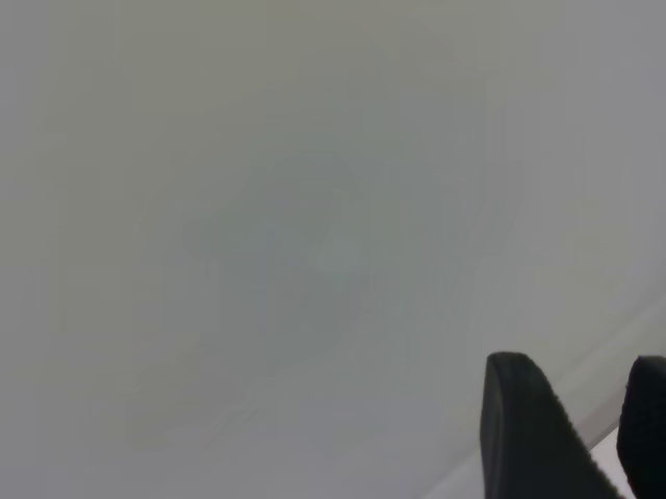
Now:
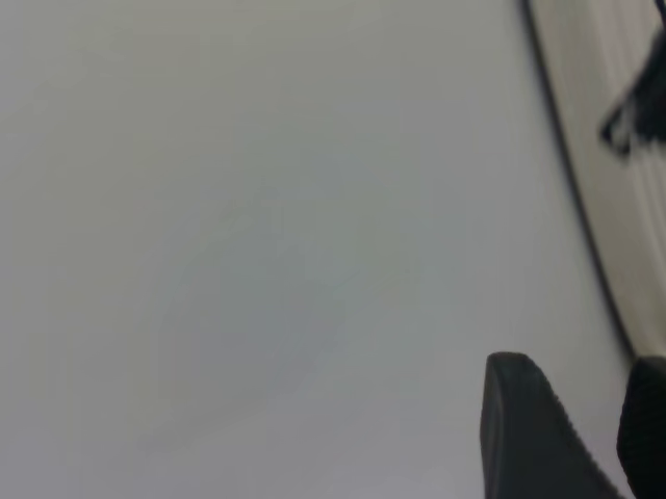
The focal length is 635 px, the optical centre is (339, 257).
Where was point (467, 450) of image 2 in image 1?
[627, 286]
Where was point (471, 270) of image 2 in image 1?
out of view
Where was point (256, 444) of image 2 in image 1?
[385, 274]
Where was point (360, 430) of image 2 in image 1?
[510, 261]
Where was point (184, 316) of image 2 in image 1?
[302, 96]
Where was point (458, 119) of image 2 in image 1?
out of view
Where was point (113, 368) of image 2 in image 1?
[205, 167]
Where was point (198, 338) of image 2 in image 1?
[319, 130]
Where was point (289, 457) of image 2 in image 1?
[423, 291]
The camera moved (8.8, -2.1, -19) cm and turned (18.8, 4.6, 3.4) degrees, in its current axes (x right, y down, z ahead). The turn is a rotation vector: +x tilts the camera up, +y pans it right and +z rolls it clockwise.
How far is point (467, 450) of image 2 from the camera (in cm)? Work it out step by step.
Match in image 1: (627, 286)
Lens distortion: small
Without the rotation = (627, 286) rotated by (-18.8, -4.6, -3.4) degrees = (592, 484)
Parallax in x = 592 − 467 = 125 px
Pixels from centre = 592 − 339 = 253 px
Depth = (focal length × move right − pixels from centre × move ahead) / parallax = (635 × 8.8 − 253 × (-19)) / 125 = (5588 − (-4807)) / 125 = 10395 / 125 = 83.2 cm
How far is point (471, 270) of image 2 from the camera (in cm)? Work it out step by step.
Match in image 1: out of view, so can't triangulate
Depth ≈ 88.1 cm
